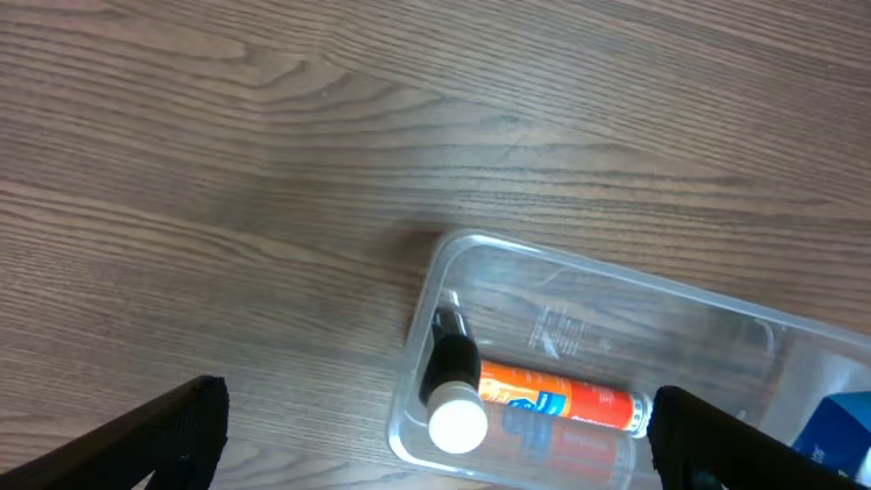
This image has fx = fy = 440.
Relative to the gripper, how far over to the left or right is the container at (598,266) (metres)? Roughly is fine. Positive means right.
+0.12
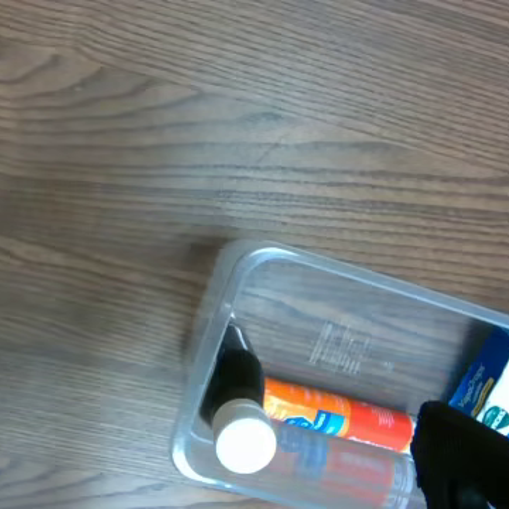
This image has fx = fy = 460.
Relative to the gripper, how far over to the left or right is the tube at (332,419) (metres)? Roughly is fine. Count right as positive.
+0.10
